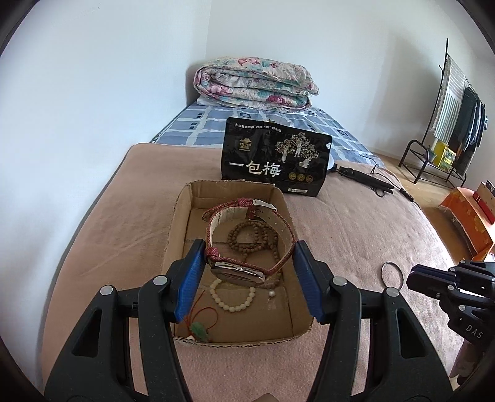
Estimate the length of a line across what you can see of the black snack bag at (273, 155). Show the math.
True size ≈ 23.5 cm
Opposite edges: (222, 145), (327, 167)
Size in pixels = √((327 - 222)² + (167 - 145)²) = 107 px
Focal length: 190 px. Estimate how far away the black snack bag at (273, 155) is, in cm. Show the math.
Depth = focal length · true size / size in pixels = 190 · 23.5 / 107 = 41.7 cm
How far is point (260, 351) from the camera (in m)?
0.182
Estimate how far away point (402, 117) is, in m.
1.470
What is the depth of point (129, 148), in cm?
48.3
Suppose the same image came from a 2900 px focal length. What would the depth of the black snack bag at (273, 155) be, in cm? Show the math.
Depth = focal length · true size / size in pixels = 2900 · 23.5 / 107 = 636.9 cm
